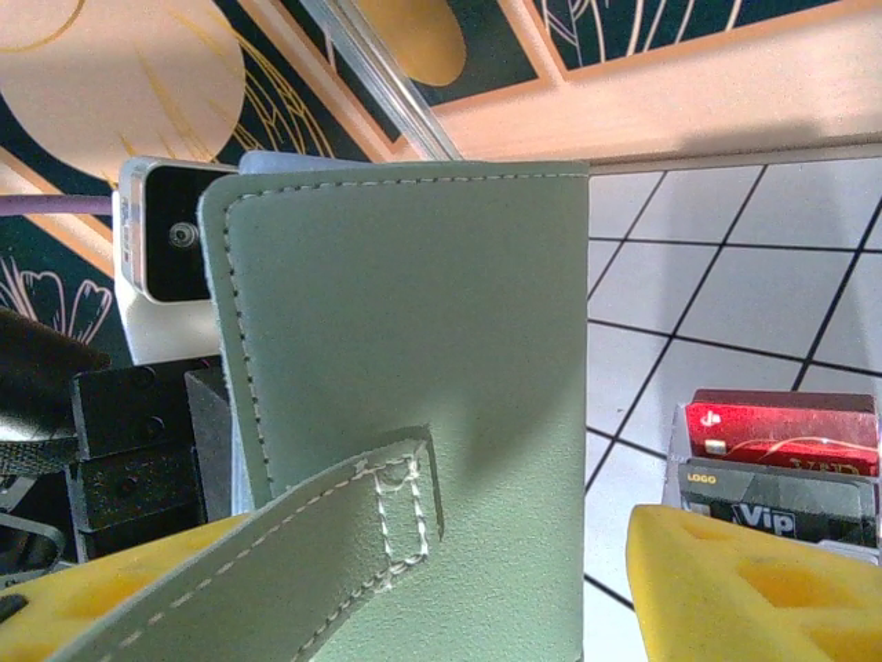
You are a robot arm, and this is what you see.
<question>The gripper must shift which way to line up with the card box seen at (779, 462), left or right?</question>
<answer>right</answer>
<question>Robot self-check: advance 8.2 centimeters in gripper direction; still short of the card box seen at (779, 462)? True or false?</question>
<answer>true</answer>
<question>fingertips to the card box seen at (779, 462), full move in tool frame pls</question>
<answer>18.1 centimeters right, then 11.9 centimeters down, then 16.4 centimeters forward</answer>
